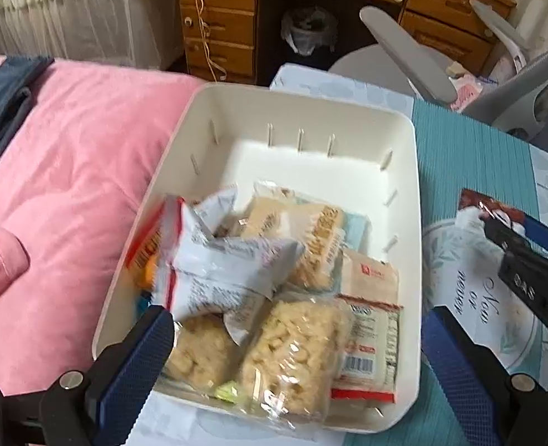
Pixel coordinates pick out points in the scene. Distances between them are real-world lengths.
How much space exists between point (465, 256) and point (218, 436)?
0.332 m

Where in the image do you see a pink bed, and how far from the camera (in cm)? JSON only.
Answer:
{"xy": [72, 175], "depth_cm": 55.8}

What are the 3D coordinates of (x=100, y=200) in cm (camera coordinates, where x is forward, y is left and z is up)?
(52.9, 29.5, 3.7)

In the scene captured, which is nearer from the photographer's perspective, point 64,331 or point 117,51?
point 64,331

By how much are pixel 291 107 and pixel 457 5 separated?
0.874 m

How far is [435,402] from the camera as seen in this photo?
28.3cm

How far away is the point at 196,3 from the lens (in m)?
1.074

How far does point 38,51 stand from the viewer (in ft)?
4.082

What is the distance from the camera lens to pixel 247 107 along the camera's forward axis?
0.381 meters

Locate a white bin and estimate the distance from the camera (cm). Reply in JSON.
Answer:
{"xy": [207, 130], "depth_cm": 39.7}

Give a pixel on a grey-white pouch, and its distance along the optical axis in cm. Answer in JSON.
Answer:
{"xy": [228, 269], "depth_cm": 21.8}

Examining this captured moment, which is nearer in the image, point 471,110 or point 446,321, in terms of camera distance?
point 446,321

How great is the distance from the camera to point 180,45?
1396 mm

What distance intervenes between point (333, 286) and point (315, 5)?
152.1 cm

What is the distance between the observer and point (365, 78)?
803mm

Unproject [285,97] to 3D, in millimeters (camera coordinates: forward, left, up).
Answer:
(360, -11, 138)

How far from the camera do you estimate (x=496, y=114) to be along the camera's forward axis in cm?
51.6

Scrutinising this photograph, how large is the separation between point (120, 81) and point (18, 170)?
0.299m

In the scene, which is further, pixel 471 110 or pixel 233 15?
pixel 233 15

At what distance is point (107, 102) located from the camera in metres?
0.632

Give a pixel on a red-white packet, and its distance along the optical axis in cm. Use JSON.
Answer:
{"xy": [368, 342], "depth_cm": 24.4}
